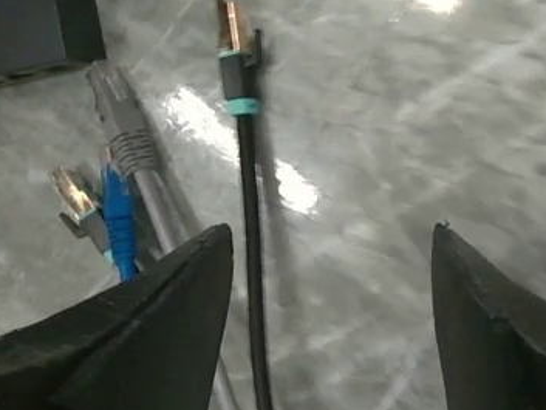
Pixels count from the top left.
Query: Depth to pixel x=325, y=208, please. Tell me briefly.
Result: Roughly 223 mm.
Query: Tell me: pixel x=192, y=345 or pixel x=127, y=119, which is nearer the camera? Tell me briefly.
Result: Pixel x=192, y=345 is closer.
Query: Pick the farther one: pixel x=37, y=296 or pixel x=217, y=327. Tell me briefly.
Result: Pixel x=37, y=296 is deeper.
Query: whether pixel x=404, y=110 is farther from the viewer than pixel x=160, y=262
Answer yes or no.
Result: Yes
